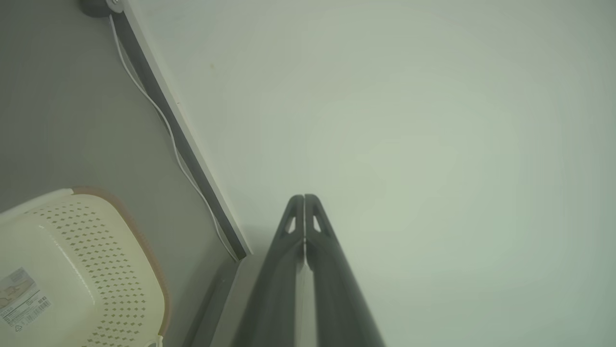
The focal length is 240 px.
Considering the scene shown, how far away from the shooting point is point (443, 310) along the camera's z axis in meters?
1.03

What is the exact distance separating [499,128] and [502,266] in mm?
556

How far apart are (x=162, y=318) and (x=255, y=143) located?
0.48 metres

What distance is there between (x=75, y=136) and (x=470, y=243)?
1128 mm

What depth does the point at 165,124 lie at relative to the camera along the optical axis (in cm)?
69.0

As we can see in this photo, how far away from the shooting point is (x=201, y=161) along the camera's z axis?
2.461ft

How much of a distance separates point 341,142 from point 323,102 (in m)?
0.12

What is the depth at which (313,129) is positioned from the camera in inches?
26.05

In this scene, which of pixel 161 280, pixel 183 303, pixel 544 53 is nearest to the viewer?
pixel 161 280

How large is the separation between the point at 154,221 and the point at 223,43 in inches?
19.27

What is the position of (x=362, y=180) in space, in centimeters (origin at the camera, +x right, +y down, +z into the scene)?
(16.3, -0.8, 72.8)

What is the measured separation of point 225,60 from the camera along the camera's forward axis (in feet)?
1.94

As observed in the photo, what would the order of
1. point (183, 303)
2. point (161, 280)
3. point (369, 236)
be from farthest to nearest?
point (369, 236)
point (183, 303)
point (161, 280)

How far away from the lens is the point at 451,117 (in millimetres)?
596

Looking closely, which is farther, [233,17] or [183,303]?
[183,303]

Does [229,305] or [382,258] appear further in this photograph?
[382,258]

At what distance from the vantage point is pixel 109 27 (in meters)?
0.55

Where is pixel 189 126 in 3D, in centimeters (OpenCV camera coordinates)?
(-36.0, -16.7, 70.0)

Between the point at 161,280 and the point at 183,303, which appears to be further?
the point at 183,303

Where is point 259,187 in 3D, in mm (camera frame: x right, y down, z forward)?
(-168, 16, 792)

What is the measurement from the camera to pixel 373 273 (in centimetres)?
95.9

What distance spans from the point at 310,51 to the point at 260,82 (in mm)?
150

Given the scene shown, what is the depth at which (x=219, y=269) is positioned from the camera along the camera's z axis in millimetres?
857
